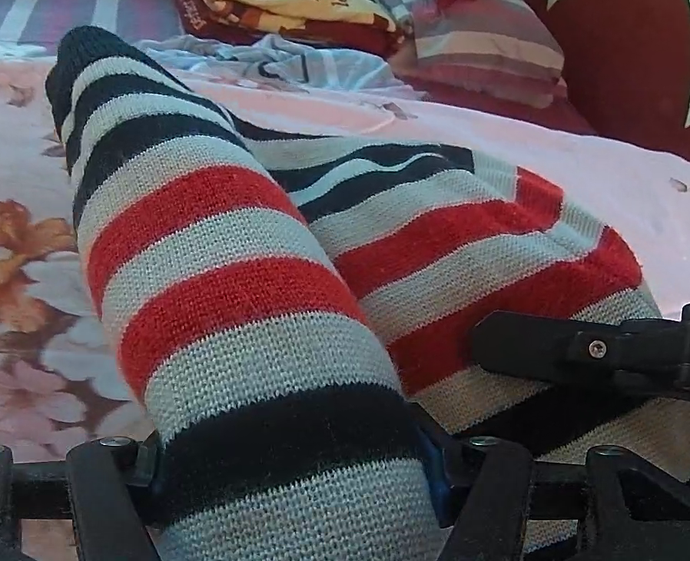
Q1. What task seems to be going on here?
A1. handling or folding laundry

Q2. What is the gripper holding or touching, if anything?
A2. The black jaws are touching a striped knitted item.

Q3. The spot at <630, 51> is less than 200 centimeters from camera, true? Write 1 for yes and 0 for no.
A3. 1

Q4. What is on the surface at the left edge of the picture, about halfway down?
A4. a pink cloth with a floral print

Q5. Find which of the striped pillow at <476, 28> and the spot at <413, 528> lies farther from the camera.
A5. The striped pillow at <476, 28>.

